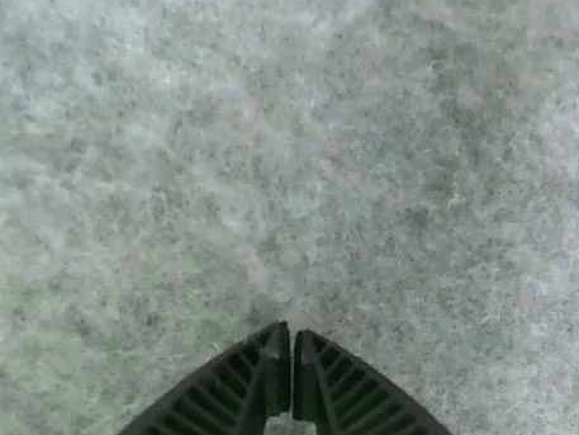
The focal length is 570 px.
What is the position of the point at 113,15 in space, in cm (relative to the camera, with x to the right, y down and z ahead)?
(-3.8, -4.3, 12.8)

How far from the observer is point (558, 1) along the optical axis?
0.149m

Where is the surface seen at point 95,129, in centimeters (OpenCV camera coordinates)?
(-4.1, -1.8, 12.6)

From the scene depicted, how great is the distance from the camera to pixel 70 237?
123mm

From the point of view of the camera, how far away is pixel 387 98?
0.453 ft

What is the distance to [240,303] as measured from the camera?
5.07 inches

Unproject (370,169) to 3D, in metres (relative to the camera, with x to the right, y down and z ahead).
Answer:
(0.019, -0.011, 0.136)

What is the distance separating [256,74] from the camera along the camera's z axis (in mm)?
133

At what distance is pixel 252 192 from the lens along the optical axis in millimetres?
131

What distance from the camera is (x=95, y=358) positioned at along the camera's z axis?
12.3cm

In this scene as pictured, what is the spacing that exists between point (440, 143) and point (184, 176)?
0.202 feet

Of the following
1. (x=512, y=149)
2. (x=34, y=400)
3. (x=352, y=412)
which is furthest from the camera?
(x=512, y=149)

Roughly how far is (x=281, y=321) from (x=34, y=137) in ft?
0.213

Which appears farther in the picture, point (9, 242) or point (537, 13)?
point (537, 13)

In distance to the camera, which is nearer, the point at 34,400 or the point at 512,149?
the point at 34,400

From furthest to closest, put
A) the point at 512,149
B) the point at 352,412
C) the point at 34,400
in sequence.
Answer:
the point at 512,149
the point at 34,400
the point at 352,412

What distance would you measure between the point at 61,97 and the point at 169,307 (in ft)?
0.163

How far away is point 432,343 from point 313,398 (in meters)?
0.042

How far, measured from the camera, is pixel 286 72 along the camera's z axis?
134 millimetres

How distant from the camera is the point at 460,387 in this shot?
5.43 inches

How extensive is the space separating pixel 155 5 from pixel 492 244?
96mm
